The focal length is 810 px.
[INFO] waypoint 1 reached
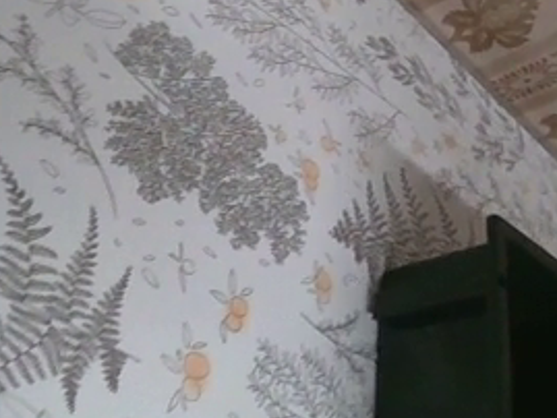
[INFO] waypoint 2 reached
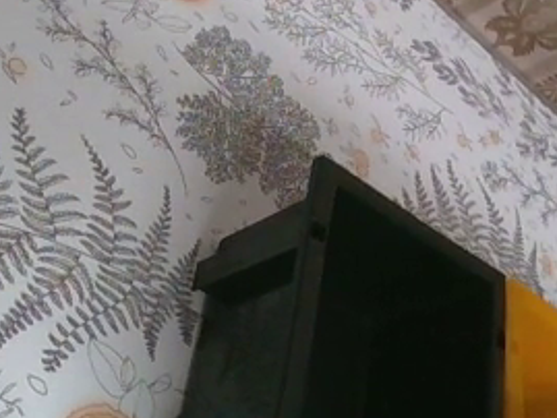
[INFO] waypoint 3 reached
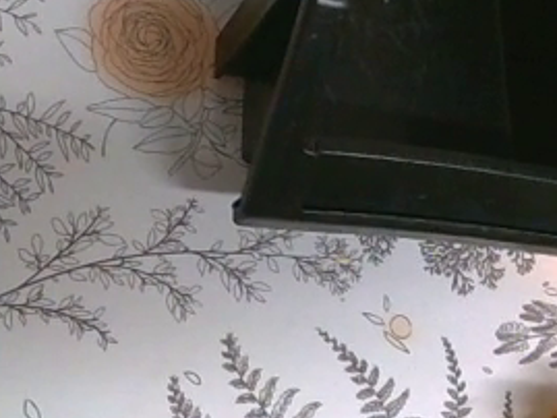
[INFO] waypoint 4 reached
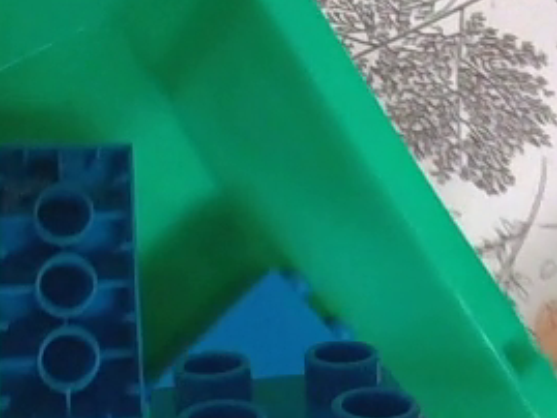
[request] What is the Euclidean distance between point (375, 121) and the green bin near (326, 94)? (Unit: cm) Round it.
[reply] 1 cm.
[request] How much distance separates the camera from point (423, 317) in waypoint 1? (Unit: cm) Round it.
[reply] 40 cm.
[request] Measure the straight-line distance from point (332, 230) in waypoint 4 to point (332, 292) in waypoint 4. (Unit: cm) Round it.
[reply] 2 cm.
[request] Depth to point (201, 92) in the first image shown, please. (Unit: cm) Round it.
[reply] 38 cm.
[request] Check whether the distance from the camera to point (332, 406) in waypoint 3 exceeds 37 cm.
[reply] No.
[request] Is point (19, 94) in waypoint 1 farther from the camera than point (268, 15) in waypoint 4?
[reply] Yes.
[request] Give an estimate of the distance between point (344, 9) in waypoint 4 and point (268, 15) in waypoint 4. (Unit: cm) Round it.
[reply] 10 cm.
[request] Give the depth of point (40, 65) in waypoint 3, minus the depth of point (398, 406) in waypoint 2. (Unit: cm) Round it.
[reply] -15 cm.
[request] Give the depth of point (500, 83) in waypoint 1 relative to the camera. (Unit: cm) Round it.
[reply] 65 cm.
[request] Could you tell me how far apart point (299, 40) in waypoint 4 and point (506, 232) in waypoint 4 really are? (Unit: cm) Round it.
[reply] 13 cm.
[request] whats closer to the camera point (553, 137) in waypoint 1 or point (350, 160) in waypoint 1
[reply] Point (350, 160) in waypoint 1.
